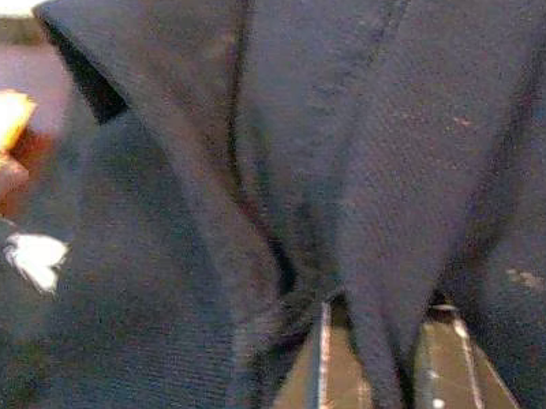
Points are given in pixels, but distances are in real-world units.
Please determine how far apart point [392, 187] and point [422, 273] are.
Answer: 0.6 in
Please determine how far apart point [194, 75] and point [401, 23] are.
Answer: 1.9 in
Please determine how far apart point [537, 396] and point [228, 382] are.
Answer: 2.1 in
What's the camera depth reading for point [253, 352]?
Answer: 3.7 in
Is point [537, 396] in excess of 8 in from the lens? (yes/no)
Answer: No
